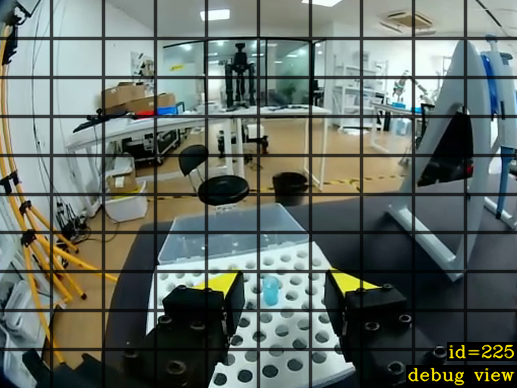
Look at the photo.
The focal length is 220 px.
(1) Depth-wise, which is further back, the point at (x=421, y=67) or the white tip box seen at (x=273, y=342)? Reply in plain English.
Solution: Ranking the point at (x=421, y=67) and the white tip box seen at (x=273, y=342) by depth, the farther comes out as the point at (x=421, y=67).
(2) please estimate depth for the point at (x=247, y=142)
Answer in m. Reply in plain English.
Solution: The camera is separated from the point at (x=247, y=142) by 3.01 metres.
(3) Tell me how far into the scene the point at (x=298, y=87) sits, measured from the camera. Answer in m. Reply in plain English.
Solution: The point at (x=298, y=87) has a depth from the camera of 5.28 metres.
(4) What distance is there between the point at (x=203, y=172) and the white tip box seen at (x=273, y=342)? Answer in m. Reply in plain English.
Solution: The direct distance between the point at (x=203, y=172) and the white tip box seen at (x=273, y=342) works out to 1.87 metres.
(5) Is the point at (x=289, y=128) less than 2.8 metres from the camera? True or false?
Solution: False.
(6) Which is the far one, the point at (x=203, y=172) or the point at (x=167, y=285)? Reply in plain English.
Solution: Between the point at (x=203, y=172) and the point at (x=167, y=285), the one lying at greater depth is the point at (x=203, y=172).
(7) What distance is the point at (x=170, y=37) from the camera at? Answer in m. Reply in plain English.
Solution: Along the camera's viewing axis, the point at (x=170, y=37) is 4.11 metres out.
